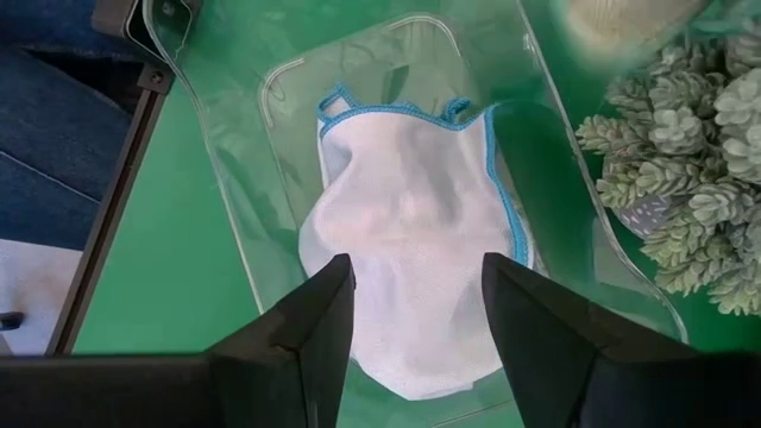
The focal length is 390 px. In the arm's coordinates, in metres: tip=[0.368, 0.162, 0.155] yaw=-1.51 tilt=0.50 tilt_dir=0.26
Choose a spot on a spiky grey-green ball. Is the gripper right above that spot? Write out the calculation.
Spiky grey-green ball: at (689, 155)
Where the gripper would land: (419, 273)
Error right in the picture ≈ 0.113 m
Error up in the picture ≈ 0.049 m
Picture right, in the arm's axes = (cos(yaw), sin(yaw)) = (cos(-1.51), sin(-1.51)) = (0.061, -0.998)
Picture up, in the arm's axes = (-sin(yaw), cos(yaw)) = (0.998, 0.061)
Move = error right · picture right + error up · picture up = 0.113 · (0.061, -0.998) + 0.049 · (0.998, 0.061) = (0.056, -0.110) m
Goal = tip + move = (0.368, 0.162) + (0.056, -0.110) = (0.424, 0.052) m
Length of the move = √(0.056² + (-0.110)²) = 0.123 m
Lined up (within 0.02 m)? 0.123 ≥ 0.02, so no
